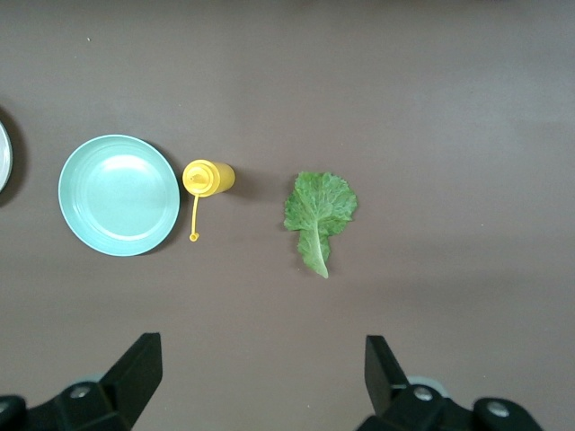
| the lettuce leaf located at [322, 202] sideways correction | 67 mm right |
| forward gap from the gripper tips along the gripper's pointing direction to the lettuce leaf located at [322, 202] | 409 mm |
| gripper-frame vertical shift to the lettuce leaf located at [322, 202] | 36 mm up |
